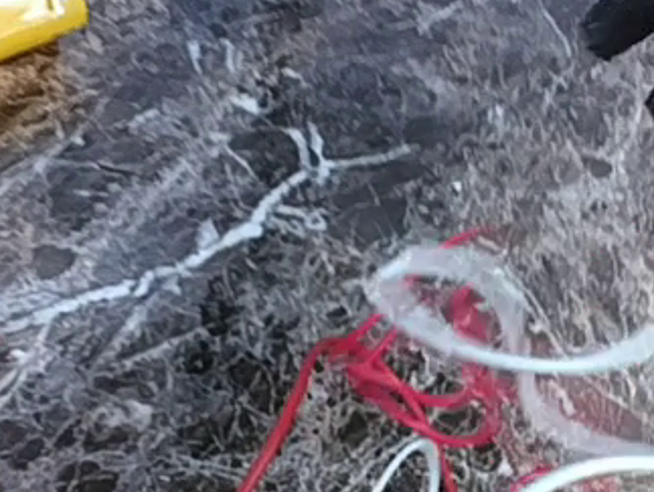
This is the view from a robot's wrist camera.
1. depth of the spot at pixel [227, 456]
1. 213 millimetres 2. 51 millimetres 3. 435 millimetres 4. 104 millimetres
1
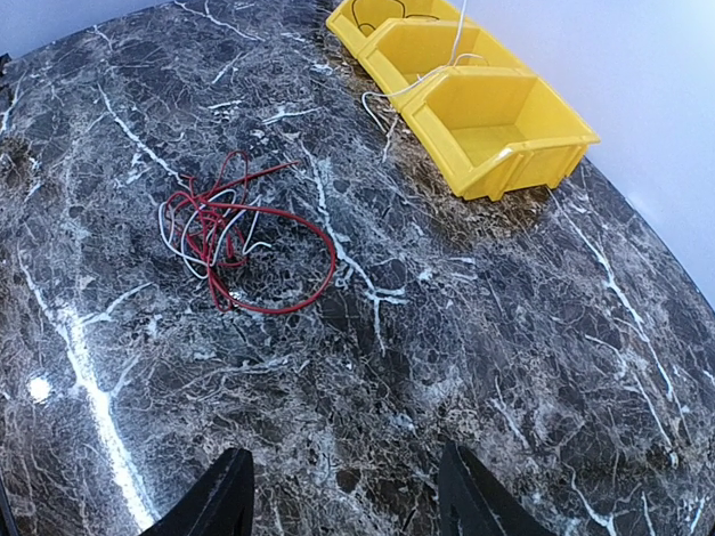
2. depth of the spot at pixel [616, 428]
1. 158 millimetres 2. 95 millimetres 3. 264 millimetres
3
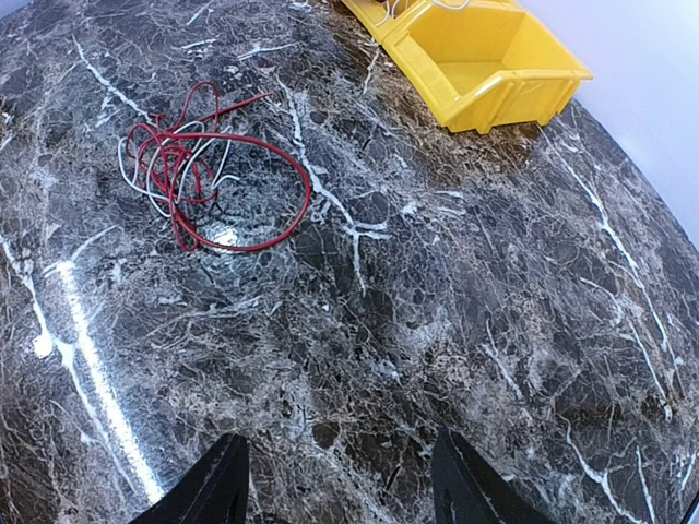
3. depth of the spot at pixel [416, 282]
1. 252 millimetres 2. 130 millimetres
1
